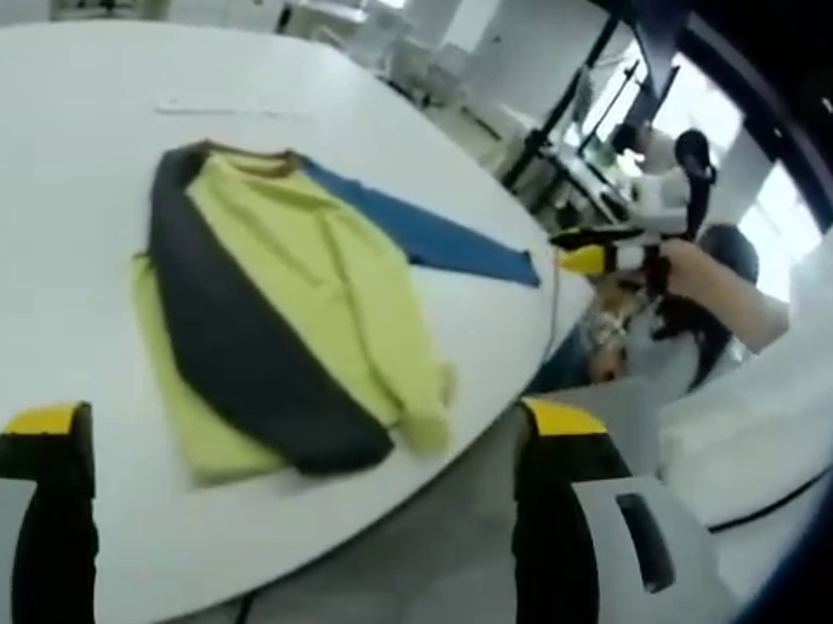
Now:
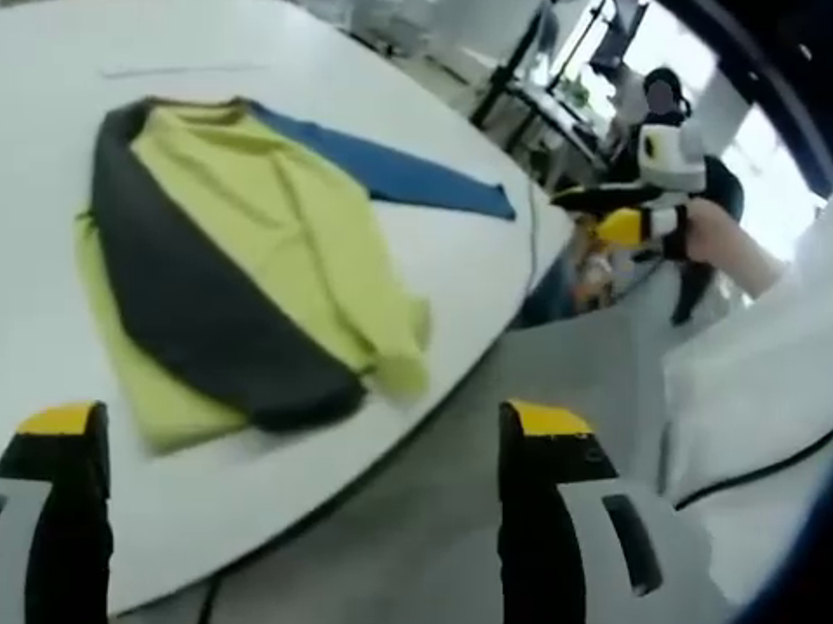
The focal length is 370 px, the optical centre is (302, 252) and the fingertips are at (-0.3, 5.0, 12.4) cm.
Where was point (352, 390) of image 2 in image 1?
[381, 442]
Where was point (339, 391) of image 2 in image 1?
[370, 443]
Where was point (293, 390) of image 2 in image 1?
[328, 438]
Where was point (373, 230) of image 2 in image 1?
[410, 295]
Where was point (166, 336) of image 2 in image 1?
[216, 381]
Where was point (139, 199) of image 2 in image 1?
[195, 245]
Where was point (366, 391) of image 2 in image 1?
[393, 444]
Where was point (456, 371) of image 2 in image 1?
[475, 429]
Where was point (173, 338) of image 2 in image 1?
[222, 383]
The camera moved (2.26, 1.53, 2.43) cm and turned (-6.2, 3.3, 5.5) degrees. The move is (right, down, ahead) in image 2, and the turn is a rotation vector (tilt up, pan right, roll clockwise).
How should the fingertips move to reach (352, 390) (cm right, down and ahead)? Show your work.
Same point in image 1: (381, 442)
Lens distortion: too large to triangulate
Estimated depth ≈ 24.3 cm
Right of the camera ≈ 3.5 cm
Down from the camera ≈ 9.7 cm
From the fingertips = (right, down, depth) - fingertips = (3.5, 9.7, 24.3) - (-0.3, 5.0, 12.4) = (3.8, 4.7, 11.9) cm
Between the fingers? no
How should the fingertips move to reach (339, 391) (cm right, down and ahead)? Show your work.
Same point in image 1: (370, 443)
Lens distortion: too large to triangulate
Estimated depth ≈ 23.8 cm
Right of the camera ≈ 2.5 cm
Down from the camera ≈ 9.5 cm
From the fingertips = (right, down, depth) - fingertips = (2.5, 9.5, 23.8) - (-0.3, 5.0, 12.4) = (2.8, 4.5, 11.4) cm
Between the fingers? no
